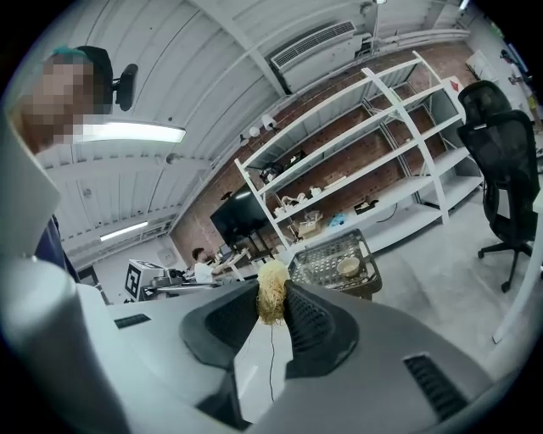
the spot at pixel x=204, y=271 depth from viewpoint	6.2 feet
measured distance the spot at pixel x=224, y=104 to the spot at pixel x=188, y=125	2.0 feet
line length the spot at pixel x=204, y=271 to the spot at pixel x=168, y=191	7.1 feet
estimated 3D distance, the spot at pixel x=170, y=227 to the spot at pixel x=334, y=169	16.5 feet
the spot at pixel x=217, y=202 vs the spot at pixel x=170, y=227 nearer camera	the spot at pixel x=217, y=202
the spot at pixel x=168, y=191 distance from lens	8.5 feet
